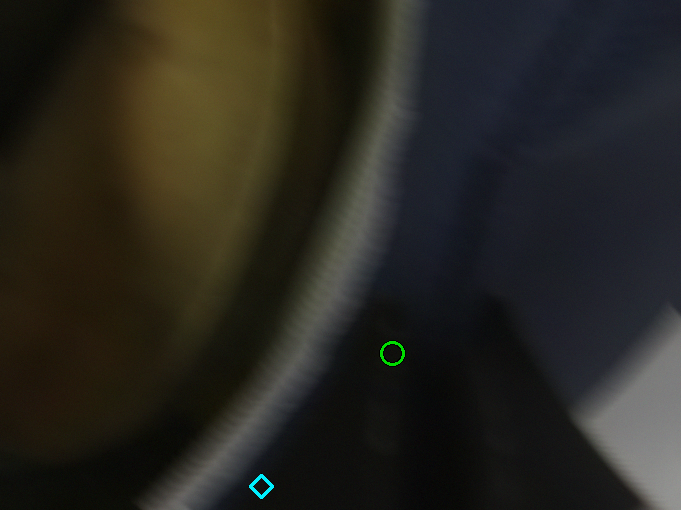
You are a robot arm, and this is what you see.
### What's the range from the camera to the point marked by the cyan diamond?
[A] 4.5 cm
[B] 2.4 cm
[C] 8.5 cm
C

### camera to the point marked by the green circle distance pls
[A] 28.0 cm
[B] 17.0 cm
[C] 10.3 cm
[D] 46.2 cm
C

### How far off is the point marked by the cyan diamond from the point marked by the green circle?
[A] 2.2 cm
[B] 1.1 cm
A

